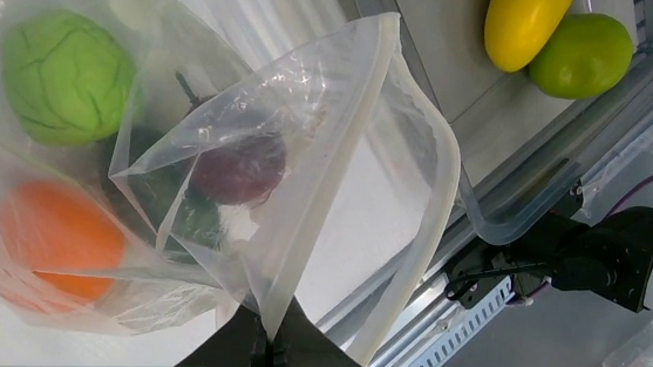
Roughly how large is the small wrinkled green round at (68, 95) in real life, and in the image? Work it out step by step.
Physical span ≈ 7.7 cm
Opposite edges: (68, 11), (68, 144)
Span in pixels = 144 - 11 = 133 px
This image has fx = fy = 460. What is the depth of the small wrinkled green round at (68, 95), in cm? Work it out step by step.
Depth = focal length · physical span / span in pixels = 460 · 7.7 / 133 = 26.6 cm
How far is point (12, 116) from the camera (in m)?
0.267
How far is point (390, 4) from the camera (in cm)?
35.5
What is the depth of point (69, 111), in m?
0.258
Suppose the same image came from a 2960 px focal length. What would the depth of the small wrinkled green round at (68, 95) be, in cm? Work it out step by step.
Depth = focal length · physical span / span in pixels = 2960 · 7.7 / 133 = 171.4 cm
